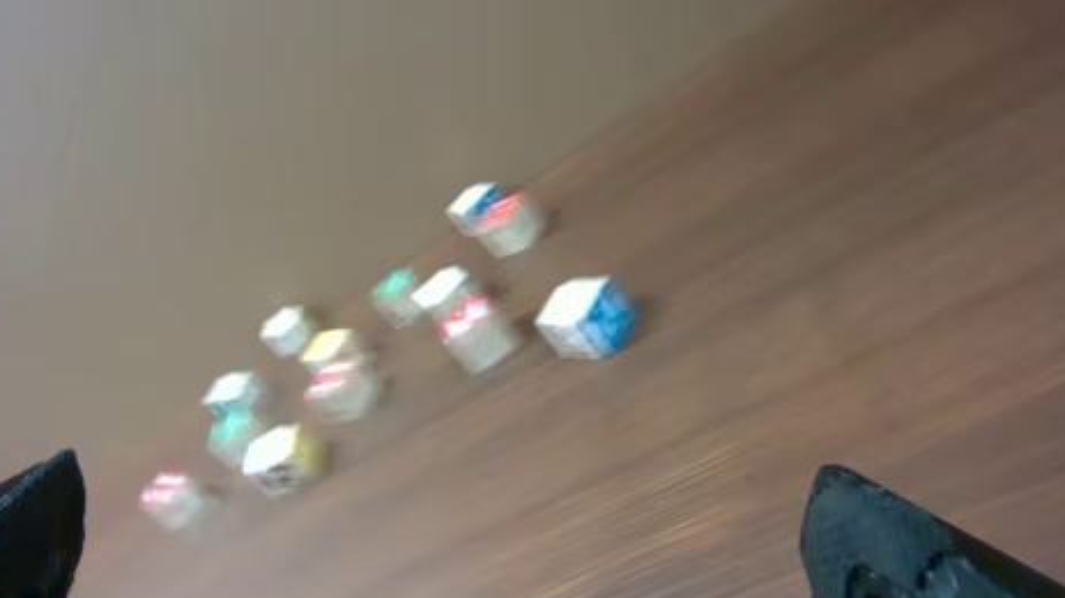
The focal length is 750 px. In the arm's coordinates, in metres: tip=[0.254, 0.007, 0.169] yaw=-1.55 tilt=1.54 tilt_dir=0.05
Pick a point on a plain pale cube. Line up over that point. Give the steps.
Plain pale cube: pixel (284, 456)
Where the gripper would land: below the picture
Offset right in the picture ≈ -0.257 m
Offset up in the picture ≈ 0.295 m
Picture right, in the arm's axes = (cos(yaw), sin(yaw)) = (cos(-1.55), sin(-1.55)) = (0.021, -1.000)
Picture up, in the arm's axes = (-sin(yaw), cos(yaw)) = (1.000, 0.021)
Move = offset right × picture right + offset up × picture up = -0.257 × (0.021, -1.000) + 0.295 × (1.000, 0.021) = (0.290, 0.263) m
New position = tip + move = (0.254, 0.007) + (0.290, 0.263) = (0.544, 0.270) m
Length of the move = √(0.290² + 0.263²) = 0.391 m
Lined up already (within 0.02 m)? 0.391 ≥ 0.02, so no
